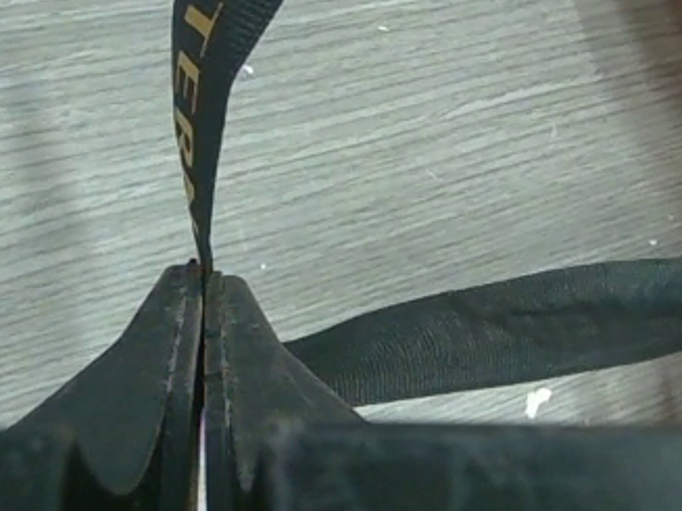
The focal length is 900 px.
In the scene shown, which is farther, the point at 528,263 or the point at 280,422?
the point at 528,263

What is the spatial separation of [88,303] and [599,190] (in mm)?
167

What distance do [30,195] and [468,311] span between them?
5.22 inches

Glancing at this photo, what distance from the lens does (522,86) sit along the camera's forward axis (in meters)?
0.28

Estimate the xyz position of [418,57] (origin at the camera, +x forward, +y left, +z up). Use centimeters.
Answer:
(26.6, -2.2, 5.8)

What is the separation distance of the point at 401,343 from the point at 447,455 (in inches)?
9.00

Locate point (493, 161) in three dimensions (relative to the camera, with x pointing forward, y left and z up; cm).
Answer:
(27.9, -4.5, 2.9)

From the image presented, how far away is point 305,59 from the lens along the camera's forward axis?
249mm

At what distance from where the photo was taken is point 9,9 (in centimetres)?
21.0

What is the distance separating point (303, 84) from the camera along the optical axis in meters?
0.25

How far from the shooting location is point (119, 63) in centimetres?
22.4

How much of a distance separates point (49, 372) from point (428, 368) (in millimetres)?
109

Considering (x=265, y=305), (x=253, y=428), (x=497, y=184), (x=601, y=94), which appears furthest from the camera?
(x=601, y=94)

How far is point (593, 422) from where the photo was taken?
0.976 ft

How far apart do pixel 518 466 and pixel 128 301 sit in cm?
19.8

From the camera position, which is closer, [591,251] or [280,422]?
[280,422]

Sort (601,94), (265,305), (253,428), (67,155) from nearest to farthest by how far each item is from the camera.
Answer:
(253,428)
(67,155)
(265,305)
(601,94)

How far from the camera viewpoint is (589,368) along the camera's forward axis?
0.30m

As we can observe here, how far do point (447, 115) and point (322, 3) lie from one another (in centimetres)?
5.1

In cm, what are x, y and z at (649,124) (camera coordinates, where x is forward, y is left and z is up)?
(30.9, -10.0, 4.4)

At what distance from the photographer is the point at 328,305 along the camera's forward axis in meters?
0.25

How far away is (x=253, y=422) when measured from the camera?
8.5cm

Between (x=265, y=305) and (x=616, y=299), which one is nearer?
(x=265, y=305)
